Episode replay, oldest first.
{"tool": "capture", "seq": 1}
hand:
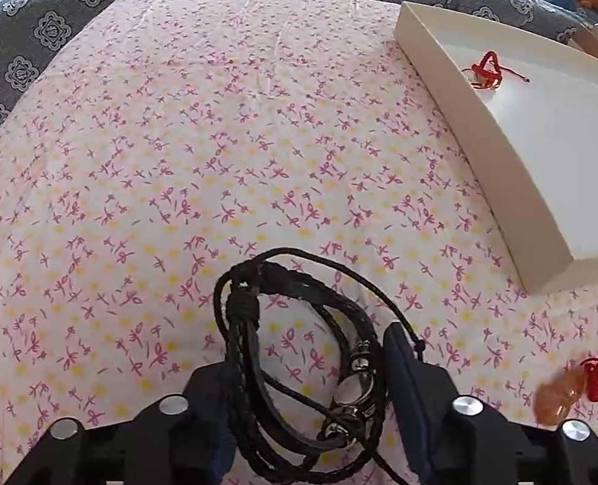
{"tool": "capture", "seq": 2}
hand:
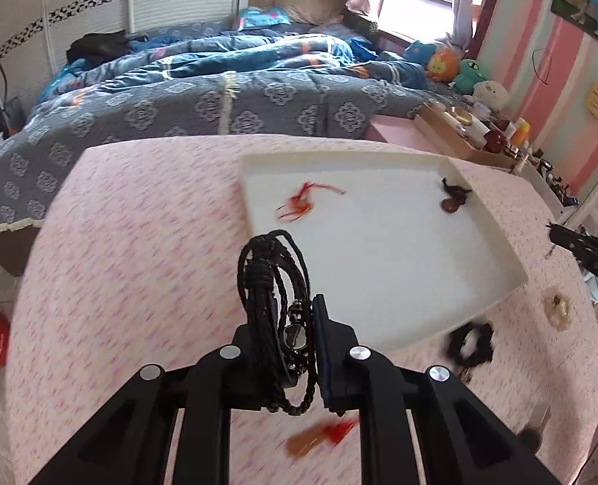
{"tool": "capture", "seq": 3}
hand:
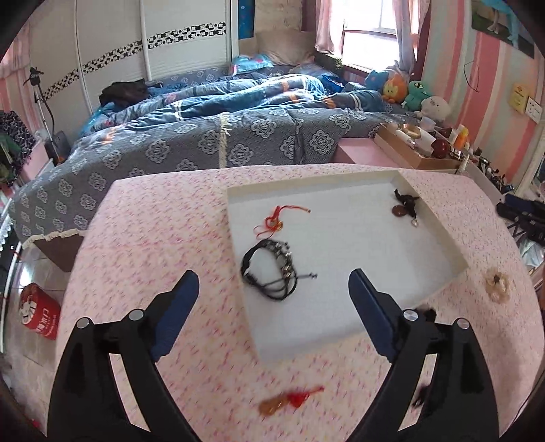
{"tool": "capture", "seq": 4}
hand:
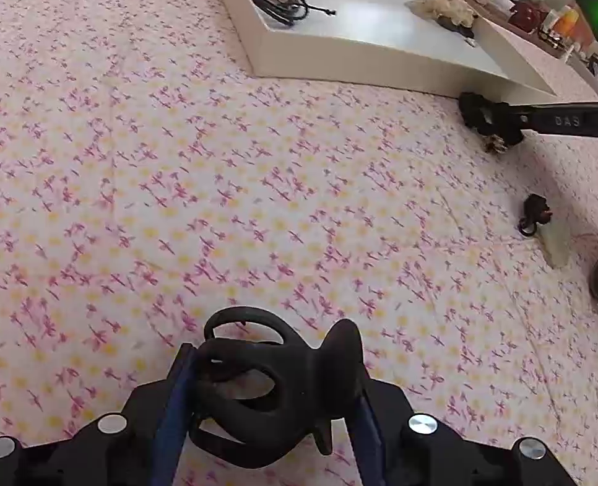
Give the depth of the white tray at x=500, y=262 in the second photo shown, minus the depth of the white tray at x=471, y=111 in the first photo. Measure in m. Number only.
0.106

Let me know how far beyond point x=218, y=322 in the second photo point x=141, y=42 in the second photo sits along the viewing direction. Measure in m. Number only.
1.042

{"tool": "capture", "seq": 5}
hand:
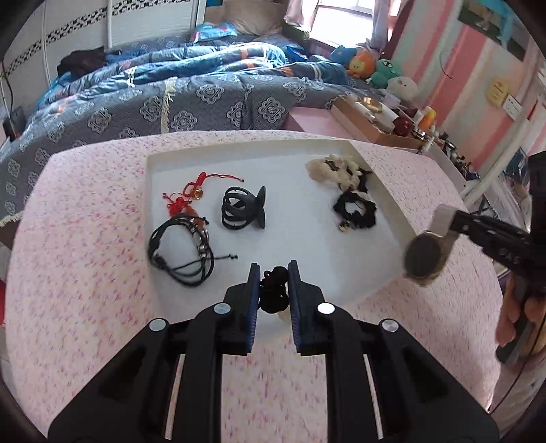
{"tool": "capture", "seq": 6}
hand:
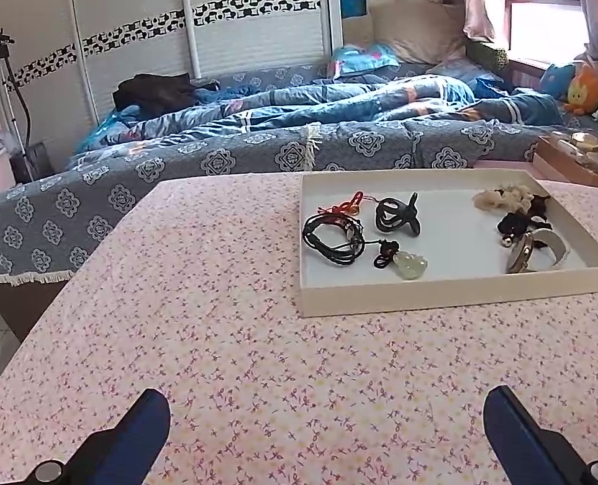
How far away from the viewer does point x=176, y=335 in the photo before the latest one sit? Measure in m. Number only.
0.063

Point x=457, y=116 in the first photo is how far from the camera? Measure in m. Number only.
0.198

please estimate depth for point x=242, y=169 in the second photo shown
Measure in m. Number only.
0.281

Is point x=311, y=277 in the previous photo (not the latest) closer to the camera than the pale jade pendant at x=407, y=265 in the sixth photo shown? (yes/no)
yes

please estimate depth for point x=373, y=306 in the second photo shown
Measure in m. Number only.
0.233

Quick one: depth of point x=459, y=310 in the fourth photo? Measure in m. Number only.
0.173

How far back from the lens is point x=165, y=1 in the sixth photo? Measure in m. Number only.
2.314

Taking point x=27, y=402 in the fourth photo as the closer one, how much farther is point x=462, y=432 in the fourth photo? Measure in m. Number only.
0.041

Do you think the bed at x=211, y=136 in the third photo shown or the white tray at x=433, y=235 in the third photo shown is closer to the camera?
white tray

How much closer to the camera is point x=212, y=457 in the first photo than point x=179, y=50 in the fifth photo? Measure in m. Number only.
0.846

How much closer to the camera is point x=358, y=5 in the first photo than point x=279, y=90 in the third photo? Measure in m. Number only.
0.798

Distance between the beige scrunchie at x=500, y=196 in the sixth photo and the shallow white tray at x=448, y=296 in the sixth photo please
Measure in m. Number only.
0.221

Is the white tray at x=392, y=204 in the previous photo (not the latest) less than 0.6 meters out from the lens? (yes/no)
yes

